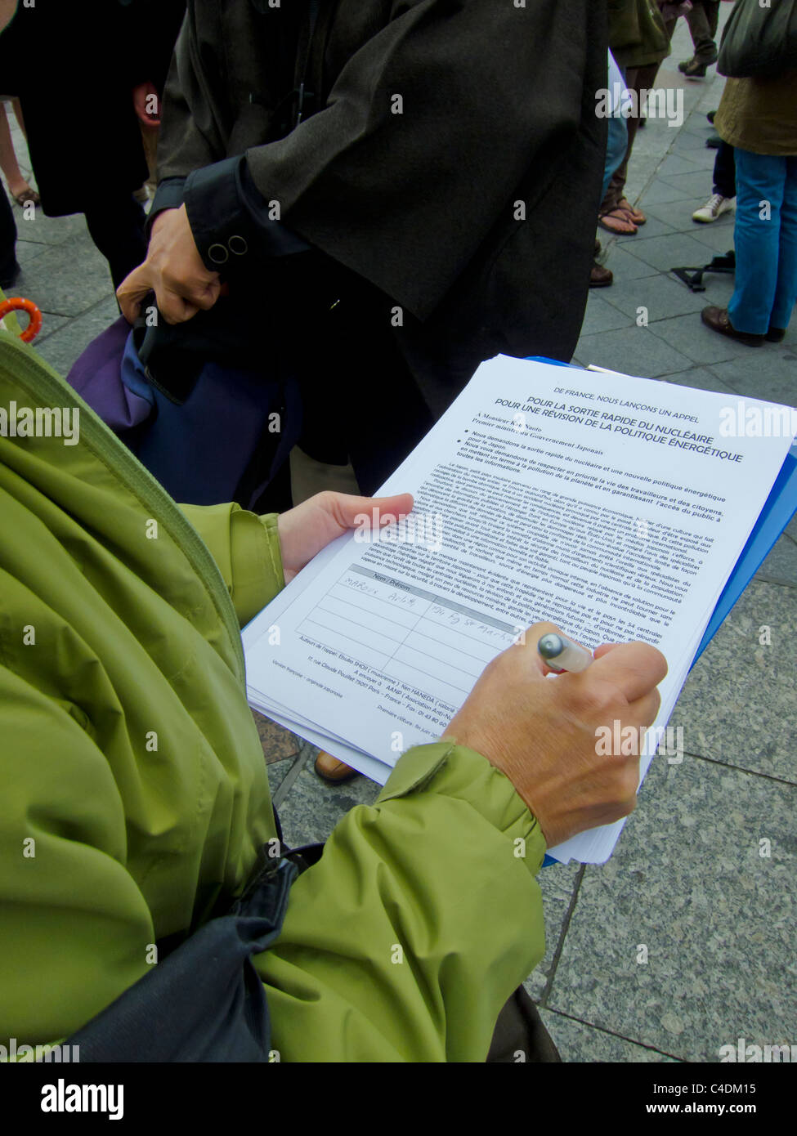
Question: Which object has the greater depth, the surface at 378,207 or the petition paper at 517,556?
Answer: The surface at 378,207.

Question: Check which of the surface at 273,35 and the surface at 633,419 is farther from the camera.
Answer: The surface at 273,35.

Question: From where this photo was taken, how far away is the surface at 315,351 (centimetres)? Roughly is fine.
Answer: 74 centimetres.

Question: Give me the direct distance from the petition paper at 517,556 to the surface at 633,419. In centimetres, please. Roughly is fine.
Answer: 12 centimetres.

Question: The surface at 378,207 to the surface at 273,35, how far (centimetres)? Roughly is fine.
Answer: 17 centimetres.

